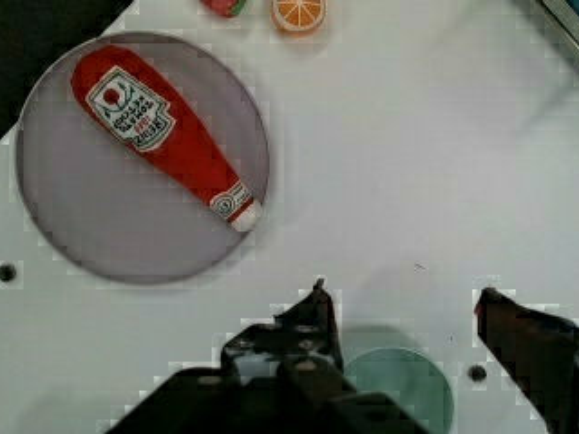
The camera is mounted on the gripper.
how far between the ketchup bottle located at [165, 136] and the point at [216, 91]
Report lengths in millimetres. The distance is about 69 mm.
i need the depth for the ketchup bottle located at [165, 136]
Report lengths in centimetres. 48.4 cm or so.
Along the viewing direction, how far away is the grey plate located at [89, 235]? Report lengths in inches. I'd estimate 20.7 in.
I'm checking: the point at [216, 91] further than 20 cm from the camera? yes
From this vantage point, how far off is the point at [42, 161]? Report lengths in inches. Maybe 20.5 in.
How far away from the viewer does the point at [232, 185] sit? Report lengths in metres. Around 0.495 m.
